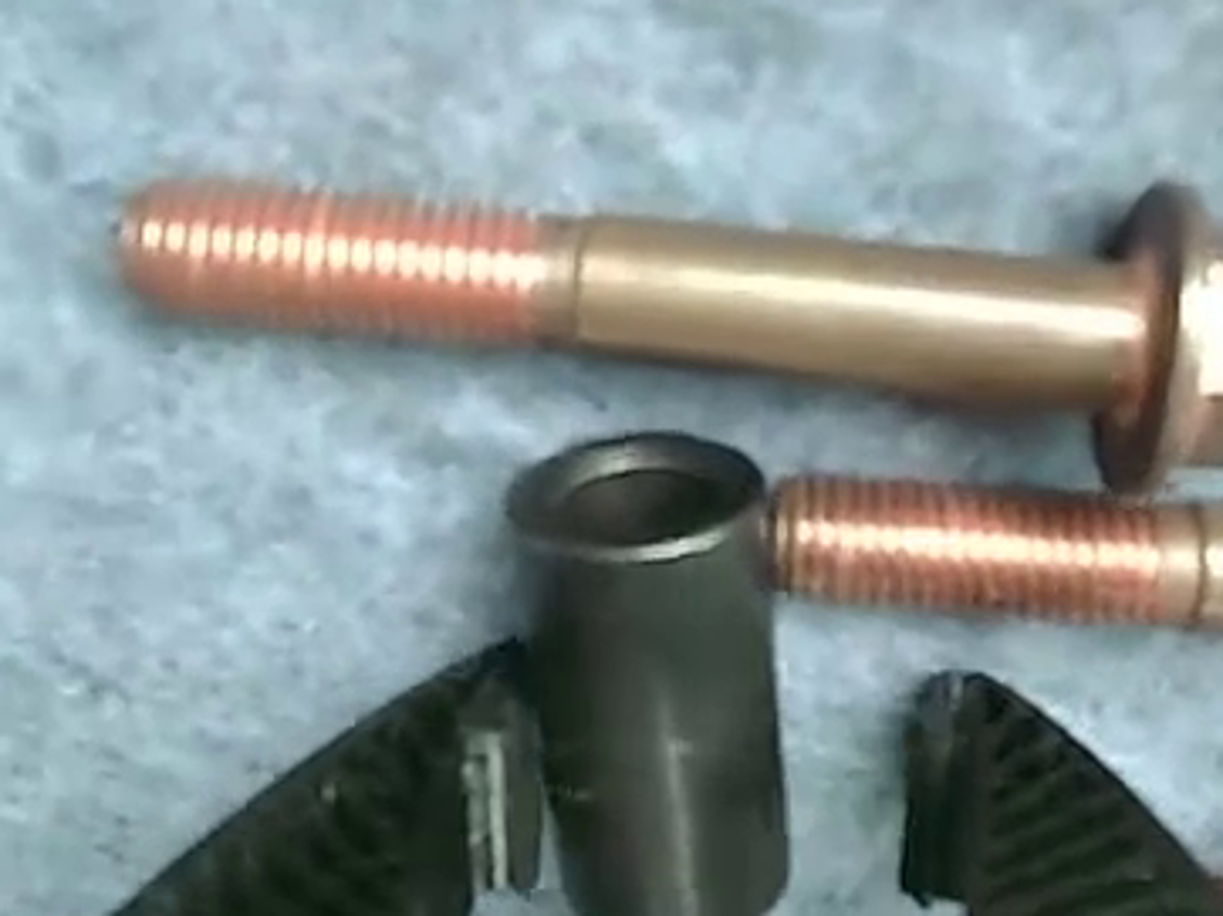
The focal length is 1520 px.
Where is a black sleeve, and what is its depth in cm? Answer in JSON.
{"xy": [653, 725], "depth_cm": 9.9}
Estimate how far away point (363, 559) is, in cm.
11.4
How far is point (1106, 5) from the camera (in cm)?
9.7
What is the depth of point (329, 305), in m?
0.098
